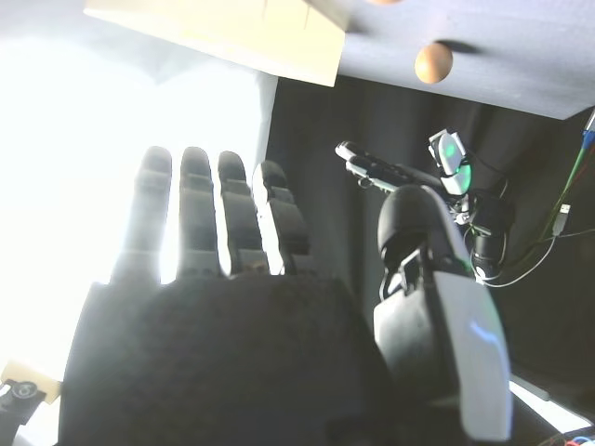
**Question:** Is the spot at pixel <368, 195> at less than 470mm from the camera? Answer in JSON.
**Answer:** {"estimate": false}

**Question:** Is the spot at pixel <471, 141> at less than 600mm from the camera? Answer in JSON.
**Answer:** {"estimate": false}

